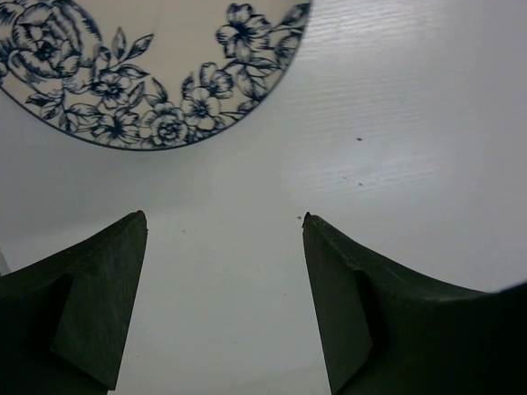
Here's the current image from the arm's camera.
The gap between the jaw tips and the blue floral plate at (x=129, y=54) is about 14.7 cm.
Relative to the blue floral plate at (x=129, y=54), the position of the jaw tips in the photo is lower.
